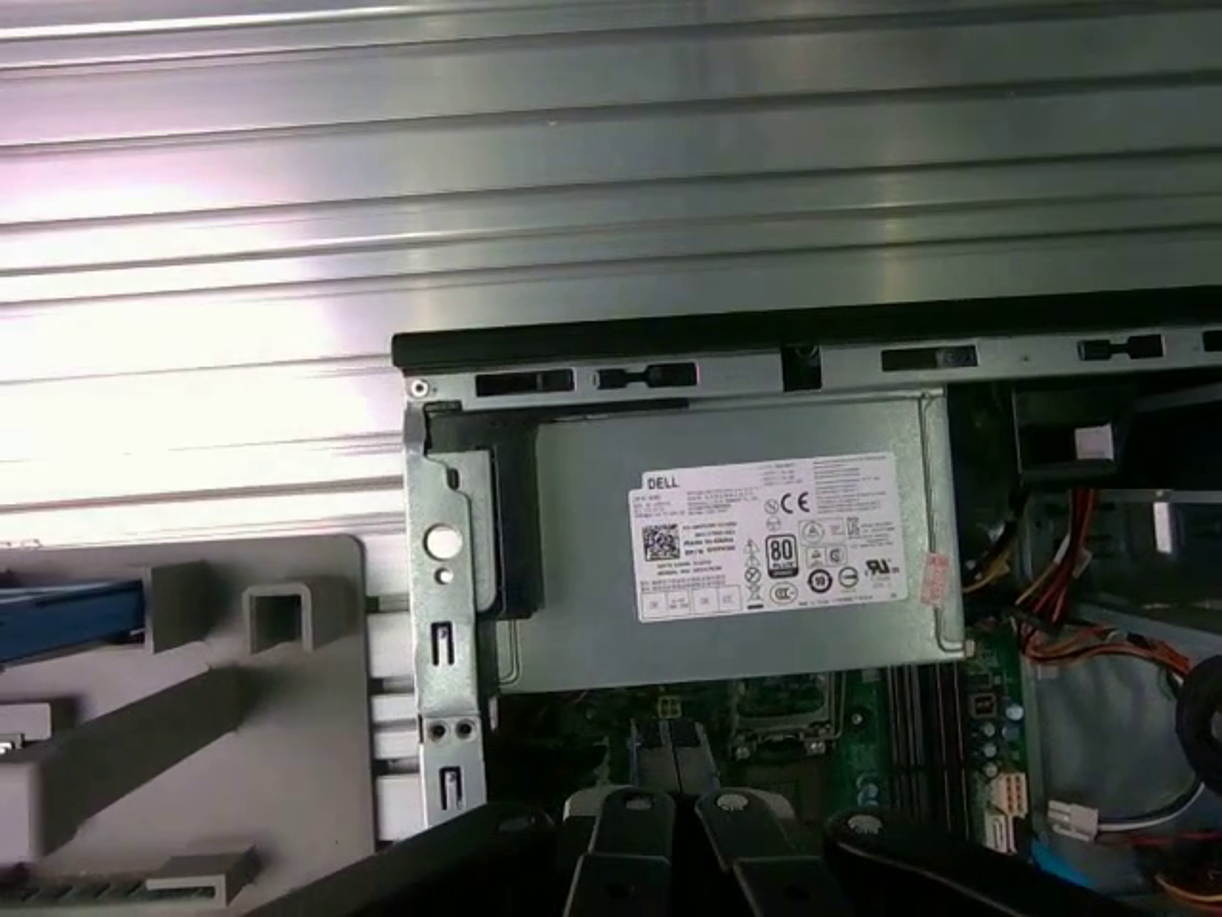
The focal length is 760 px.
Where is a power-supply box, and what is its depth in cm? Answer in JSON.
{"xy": [745, 554], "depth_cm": 21.5}
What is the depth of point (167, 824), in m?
0.359
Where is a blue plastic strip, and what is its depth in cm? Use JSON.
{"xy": [67, 616], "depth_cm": 28.5}
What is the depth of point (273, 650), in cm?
36.5
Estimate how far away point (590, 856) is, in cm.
9.6
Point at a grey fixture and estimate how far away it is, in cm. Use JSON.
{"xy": [268, 707], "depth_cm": 36.3}
